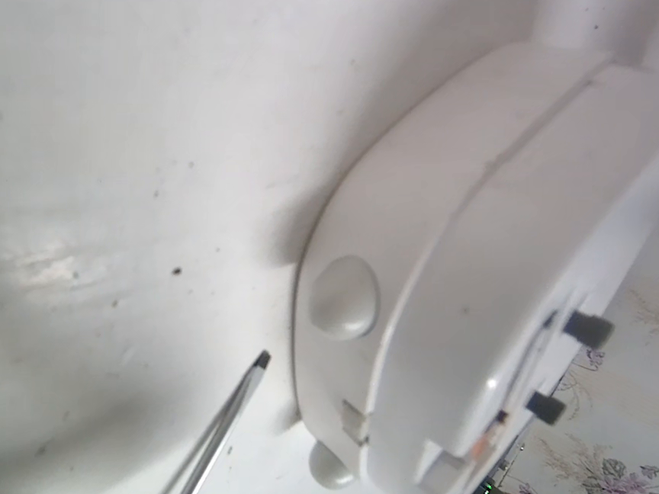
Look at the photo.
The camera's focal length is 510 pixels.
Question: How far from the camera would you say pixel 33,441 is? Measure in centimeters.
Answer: 6.6 cm

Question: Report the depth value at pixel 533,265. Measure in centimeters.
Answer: 8.9 cm

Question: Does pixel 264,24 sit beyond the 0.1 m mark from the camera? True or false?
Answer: false

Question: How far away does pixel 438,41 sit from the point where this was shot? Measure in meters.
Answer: 0.106 m

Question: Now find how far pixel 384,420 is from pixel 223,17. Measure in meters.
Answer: 0.075 m

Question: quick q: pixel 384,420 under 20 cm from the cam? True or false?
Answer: true

